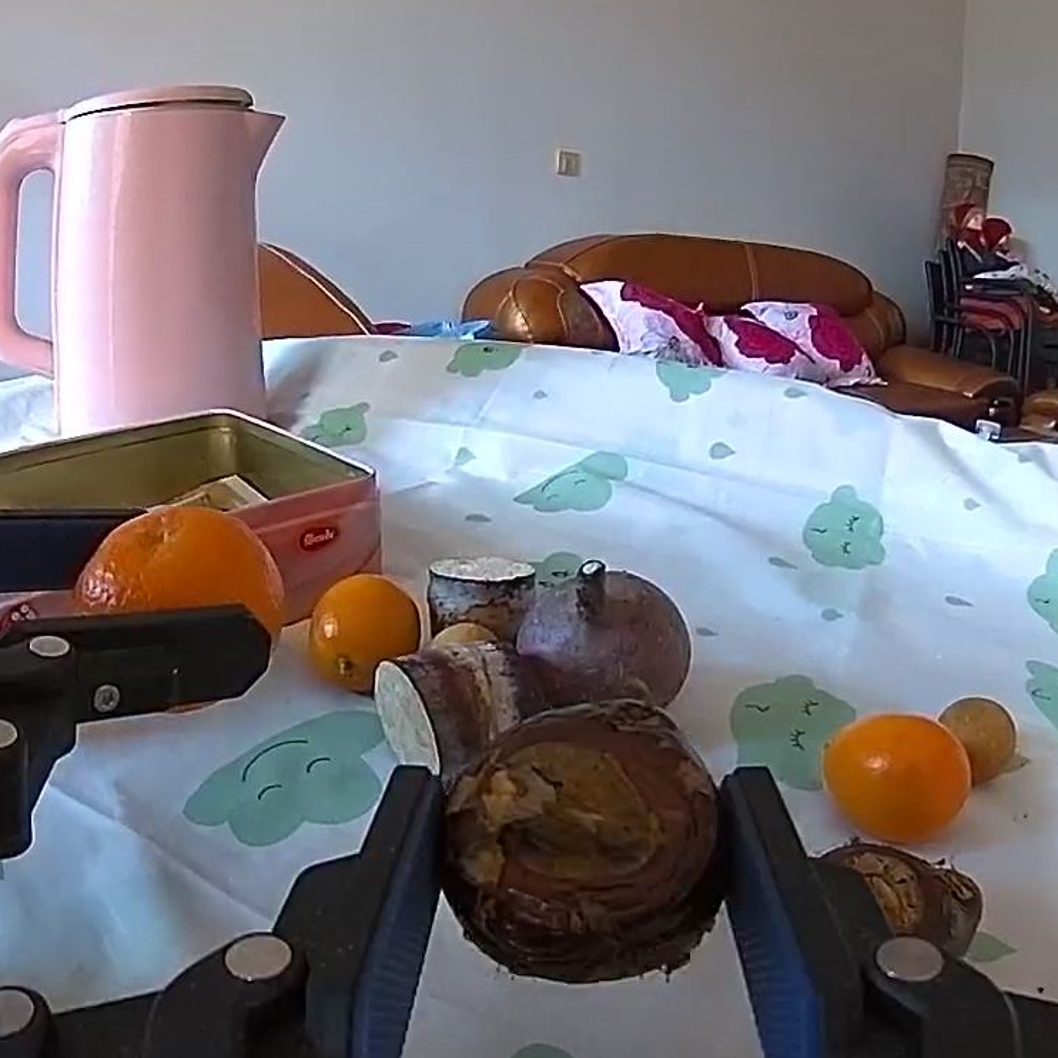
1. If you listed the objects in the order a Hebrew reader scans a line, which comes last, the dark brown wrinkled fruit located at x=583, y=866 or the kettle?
The kettle
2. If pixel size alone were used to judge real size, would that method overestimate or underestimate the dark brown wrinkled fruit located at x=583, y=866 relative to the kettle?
Overestimate
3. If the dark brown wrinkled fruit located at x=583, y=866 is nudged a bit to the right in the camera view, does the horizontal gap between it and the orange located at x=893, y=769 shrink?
Yes
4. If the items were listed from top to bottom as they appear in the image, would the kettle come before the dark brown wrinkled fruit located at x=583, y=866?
Yes
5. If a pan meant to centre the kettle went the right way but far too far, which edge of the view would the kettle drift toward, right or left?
Right
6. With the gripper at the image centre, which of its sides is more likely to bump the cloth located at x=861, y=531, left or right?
Right
